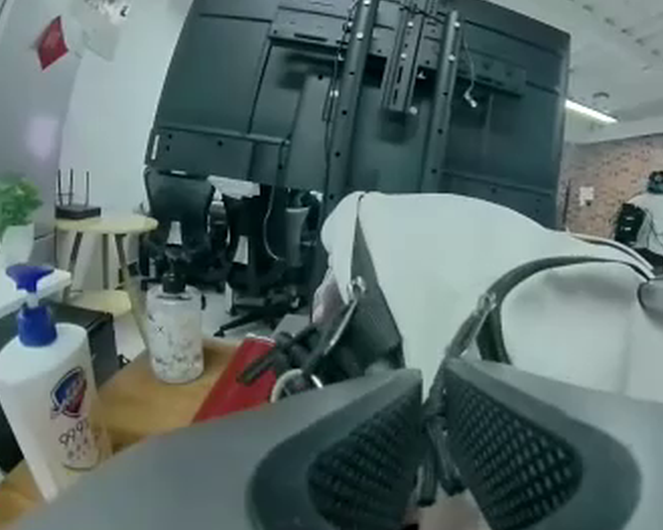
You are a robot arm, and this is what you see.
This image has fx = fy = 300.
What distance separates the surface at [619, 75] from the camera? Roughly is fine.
207 centimeters
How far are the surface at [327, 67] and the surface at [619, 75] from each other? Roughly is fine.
401 centimeters
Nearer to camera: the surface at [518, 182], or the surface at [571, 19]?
The surface at [518, 182]
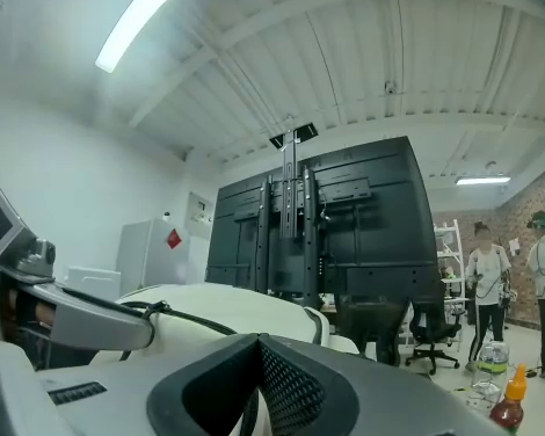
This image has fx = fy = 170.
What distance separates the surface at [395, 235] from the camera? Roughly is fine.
59 centimeters
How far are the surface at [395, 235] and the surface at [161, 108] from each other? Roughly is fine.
264 centimeters
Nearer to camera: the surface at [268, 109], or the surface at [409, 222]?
The surface at [409, 222]
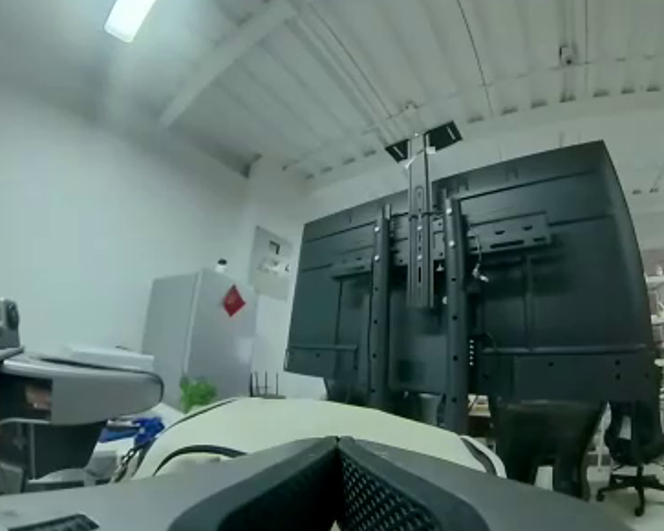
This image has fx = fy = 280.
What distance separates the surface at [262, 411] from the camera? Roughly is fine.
29 centimeters
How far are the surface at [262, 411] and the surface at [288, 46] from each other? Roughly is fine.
218 centimeters
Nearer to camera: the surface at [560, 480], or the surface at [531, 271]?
The surface at [531, 271]
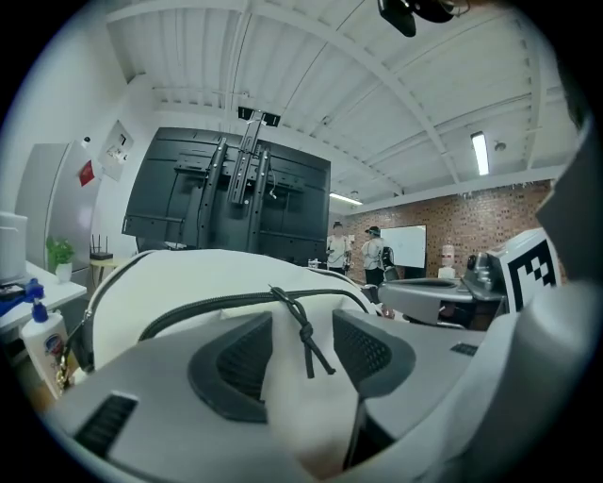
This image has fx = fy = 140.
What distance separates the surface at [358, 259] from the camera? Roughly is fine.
468 centimeters
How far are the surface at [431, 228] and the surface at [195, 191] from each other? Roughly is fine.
443 centimeters
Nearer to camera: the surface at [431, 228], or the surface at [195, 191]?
The surface at [195, 191]
